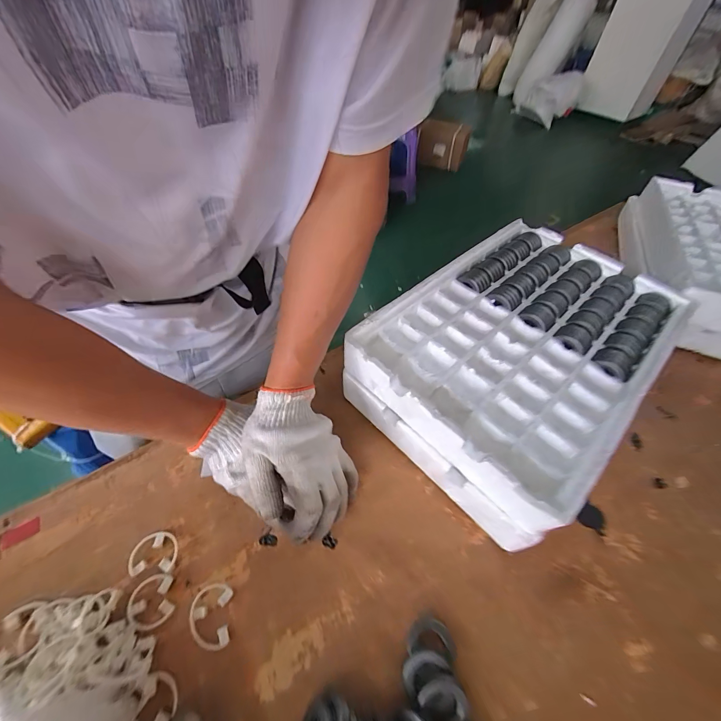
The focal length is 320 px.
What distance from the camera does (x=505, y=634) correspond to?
12.50 inches

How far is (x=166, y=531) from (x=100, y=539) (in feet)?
0.229

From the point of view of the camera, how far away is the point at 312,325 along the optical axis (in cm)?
32.5

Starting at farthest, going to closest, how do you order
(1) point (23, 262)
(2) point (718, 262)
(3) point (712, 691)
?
(2) point (718, 262) > (3) point (712, 691) > (1) point (23, 262)

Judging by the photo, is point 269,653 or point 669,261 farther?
point 669,261

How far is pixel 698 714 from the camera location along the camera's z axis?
297mm

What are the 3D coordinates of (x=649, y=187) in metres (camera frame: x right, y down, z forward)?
(0.687, -0.413, 0.769)

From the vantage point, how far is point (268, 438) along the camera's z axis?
1.051 ft

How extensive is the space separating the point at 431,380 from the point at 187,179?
305mm

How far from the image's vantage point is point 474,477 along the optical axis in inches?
13.24

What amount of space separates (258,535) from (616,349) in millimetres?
488

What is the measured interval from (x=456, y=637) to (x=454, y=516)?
11.1cm

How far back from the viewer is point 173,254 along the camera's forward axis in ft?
0.925

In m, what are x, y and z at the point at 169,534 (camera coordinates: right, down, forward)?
(-0.210, 0.191, 0.354)

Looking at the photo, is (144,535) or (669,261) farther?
(669,261)

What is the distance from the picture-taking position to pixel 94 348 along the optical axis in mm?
253

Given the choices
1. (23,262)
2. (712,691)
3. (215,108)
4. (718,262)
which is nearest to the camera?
(215,108)

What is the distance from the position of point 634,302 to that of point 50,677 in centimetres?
77.8

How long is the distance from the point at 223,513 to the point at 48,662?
163 mm

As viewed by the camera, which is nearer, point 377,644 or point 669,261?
point 377,644

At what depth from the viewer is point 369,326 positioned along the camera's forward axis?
0.408 m

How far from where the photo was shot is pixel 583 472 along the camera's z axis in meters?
0.311

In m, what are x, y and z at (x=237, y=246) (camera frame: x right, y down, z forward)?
(-0.126, -0.118, 0.333)
